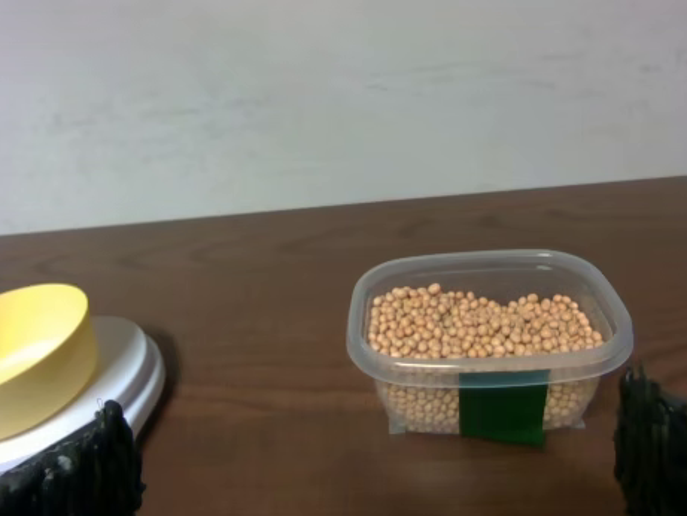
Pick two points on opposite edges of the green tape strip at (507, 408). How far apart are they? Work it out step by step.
Actual size ~ 4.6 cm
Opposite edges: (459, 408), (543, 408)
Size in the image = 543 - 459 = 84 px
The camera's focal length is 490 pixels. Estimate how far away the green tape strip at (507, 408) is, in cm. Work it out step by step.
Distance from the camera = focal length * actual size / size in the image = 490 * 4.6 / 84 = 26.8 cm
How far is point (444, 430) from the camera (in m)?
0.29
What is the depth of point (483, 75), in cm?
53.3
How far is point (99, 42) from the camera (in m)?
0.54
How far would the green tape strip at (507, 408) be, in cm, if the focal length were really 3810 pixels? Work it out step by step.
Distance from the camera = focal length * actual size / size in the image = 3810 * 4.6 / 84 = 208.6 cm
